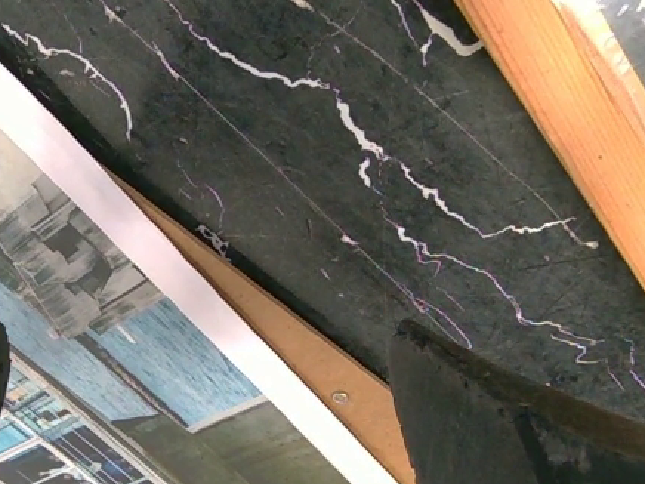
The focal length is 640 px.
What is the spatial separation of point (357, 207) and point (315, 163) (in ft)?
0.053

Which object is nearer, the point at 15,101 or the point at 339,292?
the point at 15,101

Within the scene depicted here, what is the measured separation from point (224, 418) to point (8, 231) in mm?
91

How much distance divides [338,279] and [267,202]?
0.030 meters

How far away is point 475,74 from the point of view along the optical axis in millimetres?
148

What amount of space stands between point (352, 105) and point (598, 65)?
0.051 m

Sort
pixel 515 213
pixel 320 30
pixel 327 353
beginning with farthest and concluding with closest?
pixel 327 353 → pixel 515 213 → pixel 320 30

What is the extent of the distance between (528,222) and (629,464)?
0.102 m

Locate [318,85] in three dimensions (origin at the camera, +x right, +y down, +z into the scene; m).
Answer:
(-0.001, -0.036, 0.150)

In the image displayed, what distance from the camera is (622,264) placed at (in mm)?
174

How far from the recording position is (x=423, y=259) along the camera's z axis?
0.176 meters

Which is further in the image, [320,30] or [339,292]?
[339,292]

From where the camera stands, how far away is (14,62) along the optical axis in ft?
0.484

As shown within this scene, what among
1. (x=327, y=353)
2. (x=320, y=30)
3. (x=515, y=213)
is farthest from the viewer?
(x=327, y=353)

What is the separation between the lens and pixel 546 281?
17.8 centimetres

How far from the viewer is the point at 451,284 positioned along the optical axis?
0.180 meters

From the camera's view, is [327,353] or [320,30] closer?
[320,30]

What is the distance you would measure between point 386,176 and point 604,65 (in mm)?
50

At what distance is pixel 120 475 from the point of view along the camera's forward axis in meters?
0.228

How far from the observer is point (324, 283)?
0.181 metres

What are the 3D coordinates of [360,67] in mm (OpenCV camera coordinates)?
(8, -39, 148)

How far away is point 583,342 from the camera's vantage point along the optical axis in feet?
0.618

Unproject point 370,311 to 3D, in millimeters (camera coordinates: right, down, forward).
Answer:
(13, 20, 186)
